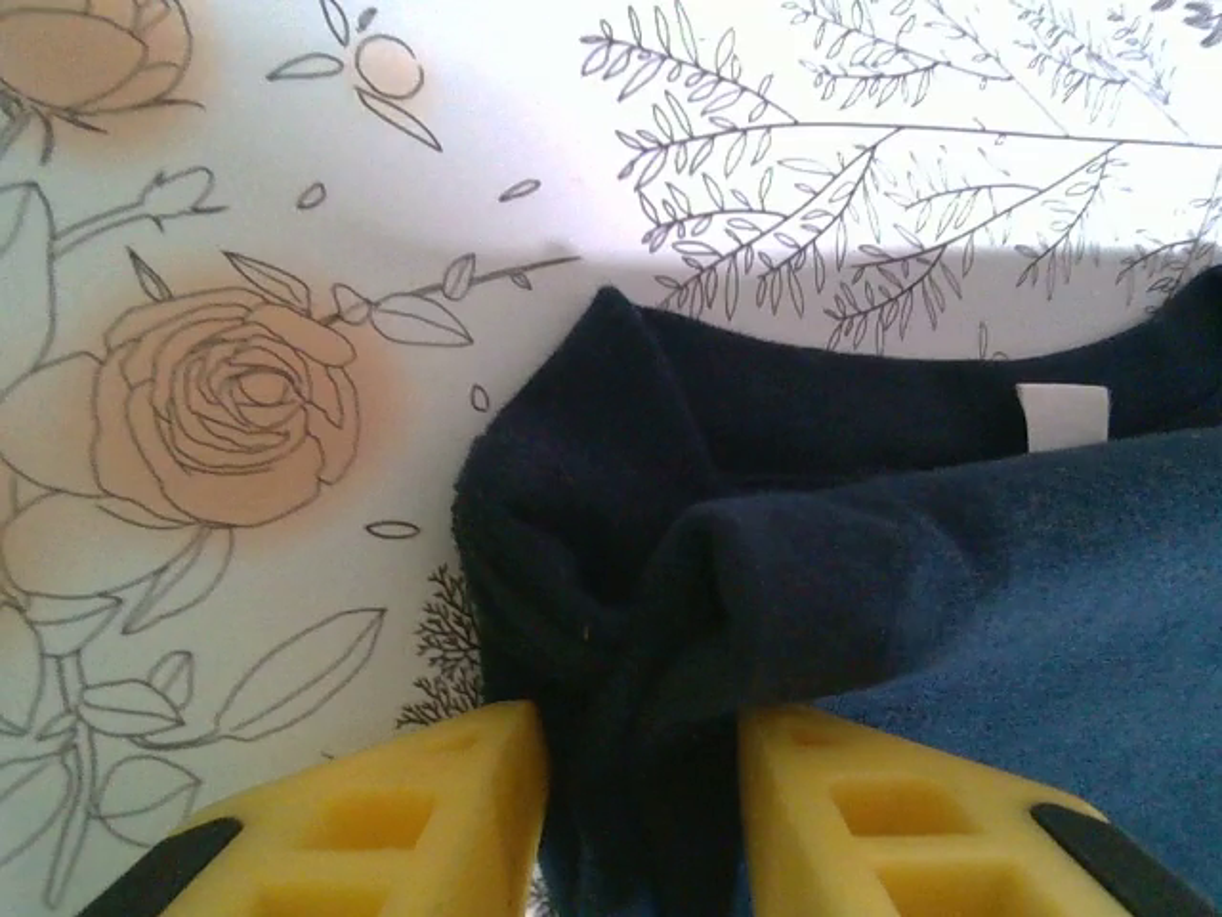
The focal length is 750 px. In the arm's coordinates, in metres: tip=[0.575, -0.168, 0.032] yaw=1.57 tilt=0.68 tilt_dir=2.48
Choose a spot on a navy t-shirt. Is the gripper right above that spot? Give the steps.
Navy t-shirt: at (764, 554)
Where the gripper would land: (631, 731)
Gap right in the picture ≈ 0.006 m
Gap up in the picture ≈ 0.023 m
Picture right, in the arm's axes = (cos(yaw), sin(yaw)) = (cos(1.57), sin(1.57)) = (0.001, 1.000)
Picture up, in the arm's axes = (-sin(yaw), cos(yaw)) = (-1.000, 0.001)
Move = gap right × picture right + gap up × picture up = 0.006 × (0.001, 1.000) + 0.023 × (-1.000, 0.001) = (-0.023, 0.006) m
Goal = tip + move = (0.575, -0.168) + (-0.023, 0.006) = (0.552, -0.162) m
Length of the move = √((-0.023)² + 0.006²) = 0.024 m
Lined up (within 0.02 m)? 0.024 ≥ 0.02, so no
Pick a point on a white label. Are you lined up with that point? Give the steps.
White label: at (1060, 413)
Where the gripper would land: (631, 731)
Gap right in the picture ≈ 0.087 m
Gap up in the picture ≈ 0.044 m
Picture right, in the arm's axes = (cos(yaw), sin(yaw)) = (cos(1.57), sin(1.57)) = (0.001, 1.000)
Picture up, in the arm's axes = (-sin(yaw), cos(yaw)) = (-1.000, 0.001)
Move = gap right × picture right + gap up × picture up = 0.087 × (0.001, 1.000) + 0.044 × (-1.000, 0.001) = (-0.044, 0.087) m
Goal = tip + move = (0.575, -0.168) + (-0.044, 0.087) = (0.531, -0.081) m
Length of the move = √((-0.044)² + 0.087²) = 0.097 m
Lined up (within 0.02 m)? 0.097 ≥ 0.02, so no
